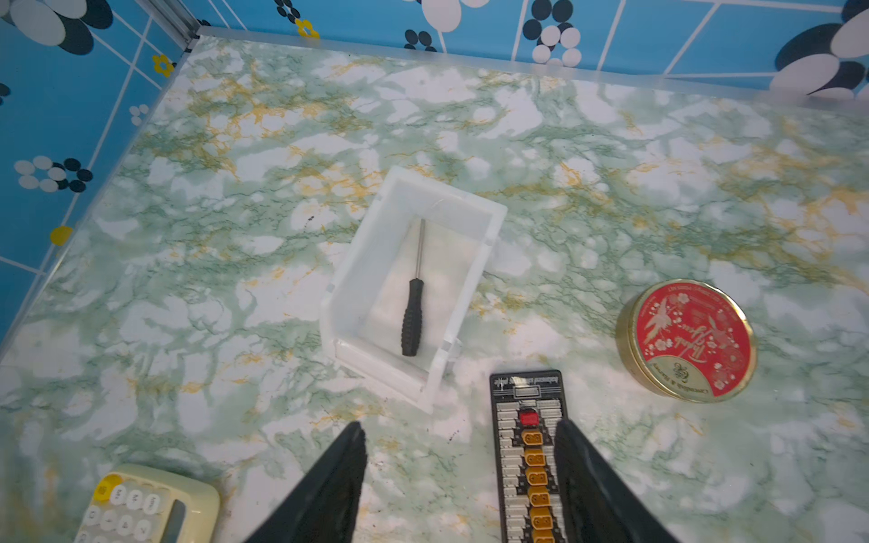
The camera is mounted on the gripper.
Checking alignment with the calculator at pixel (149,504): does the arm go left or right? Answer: Left.
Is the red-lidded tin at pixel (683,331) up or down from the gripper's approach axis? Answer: Down.
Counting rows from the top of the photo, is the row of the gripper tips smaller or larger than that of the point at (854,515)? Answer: Smaller.
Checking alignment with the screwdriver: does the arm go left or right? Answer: Left.
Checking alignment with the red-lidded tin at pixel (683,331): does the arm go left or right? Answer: Right.
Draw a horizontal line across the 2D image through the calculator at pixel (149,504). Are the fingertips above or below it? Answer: Above.
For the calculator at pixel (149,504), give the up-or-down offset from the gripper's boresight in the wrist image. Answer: Down by 22 cm.
